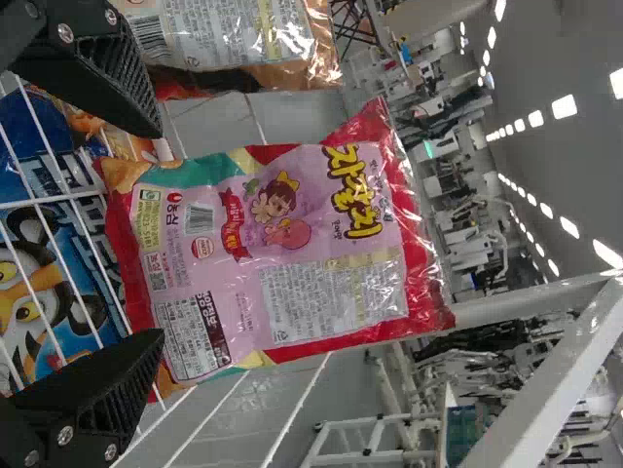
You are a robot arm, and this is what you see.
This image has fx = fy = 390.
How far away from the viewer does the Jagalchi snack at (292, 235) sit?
It's about 26.4 cm away.
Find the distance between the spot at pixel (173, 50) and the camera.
Close to 23.4 cm.
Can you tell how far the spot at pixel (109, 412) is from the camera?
10.6 cm or so.
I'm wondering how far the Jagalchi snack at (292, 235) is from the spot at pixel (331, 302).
About 5.6 cm.
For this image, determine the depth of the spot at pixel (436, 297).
Around 28.5 cm.
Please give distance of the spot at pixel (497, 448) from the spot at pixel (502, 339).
Roughly 363.3 cm in a straight line.
